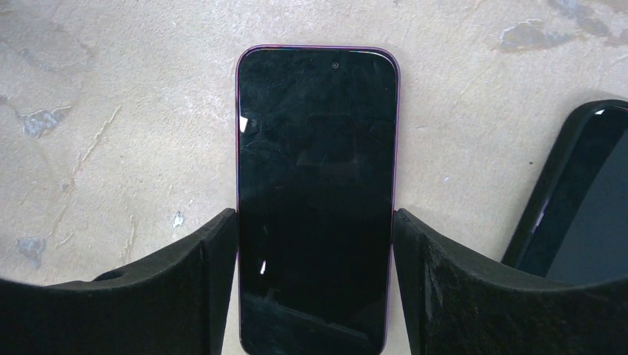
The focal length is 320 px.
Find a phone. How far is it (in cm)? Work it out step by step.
Location: (317, 92)
Edge pixels: (238, 200), (392, 200)
Span in the image = 392 - 238 = 154 px
True span ≈ 7.0 cm
Depth = focal length × true span / span in the image = 320 × 7.0 / 154 = 14.5 cm
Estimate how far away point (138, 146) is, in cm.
16.4
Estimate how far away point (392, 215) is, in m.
0.144
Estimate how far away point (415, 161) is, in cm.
15.9
